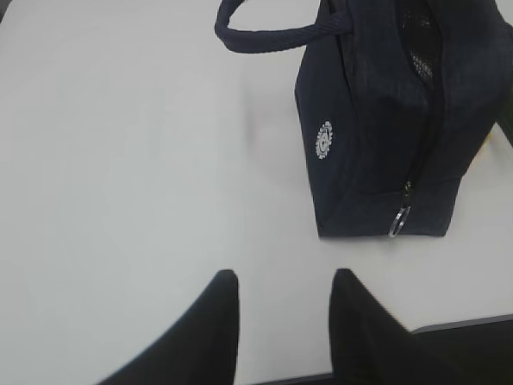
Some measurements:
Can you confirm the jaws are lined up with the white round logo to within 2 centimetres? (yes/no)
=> no
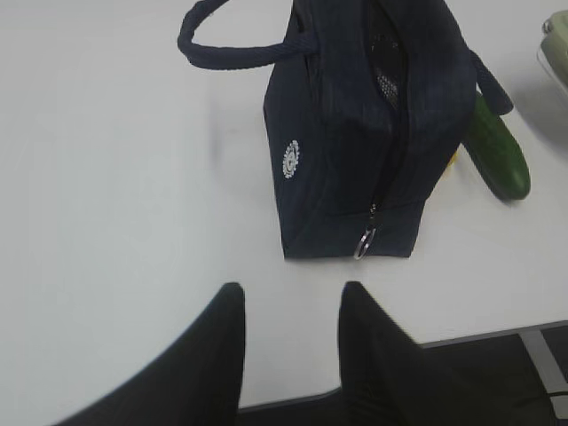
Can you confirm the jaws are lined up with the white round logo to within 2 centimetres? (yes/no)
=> no
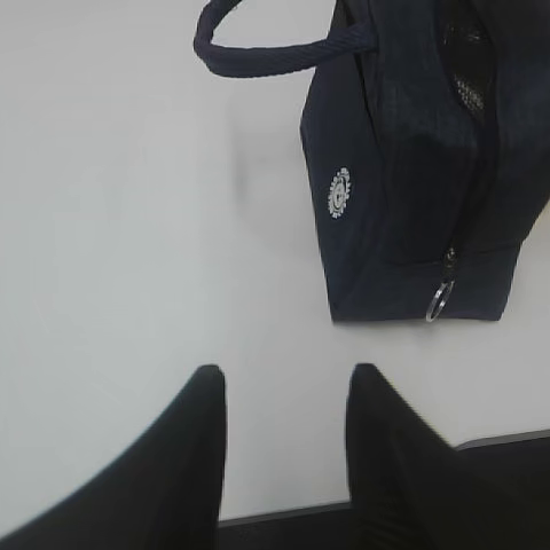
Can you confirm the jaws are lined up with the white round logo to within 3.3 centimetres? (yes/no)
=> no
